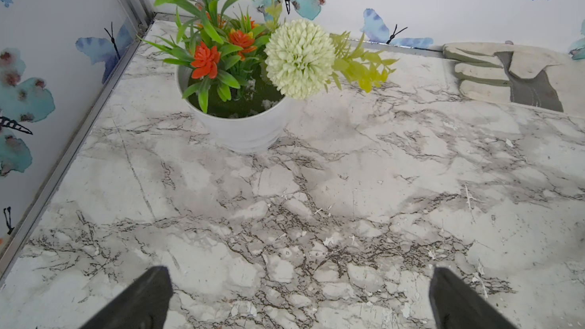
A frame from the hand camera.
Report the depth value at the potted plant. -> around 26.2 centimetres
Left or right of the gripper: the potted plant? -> left
